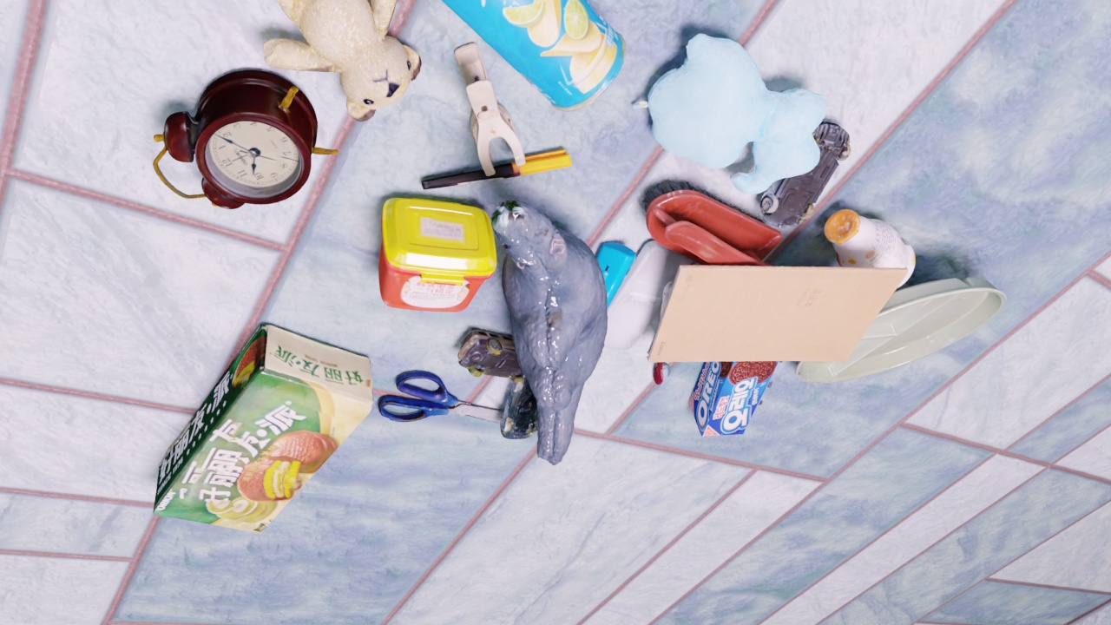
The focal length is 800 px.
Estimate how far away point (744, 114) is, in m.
0.621
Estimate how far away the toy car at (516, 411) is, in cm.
86.0
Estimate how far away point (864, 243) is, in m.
0.758
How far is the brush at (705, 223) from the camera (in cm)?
72.1
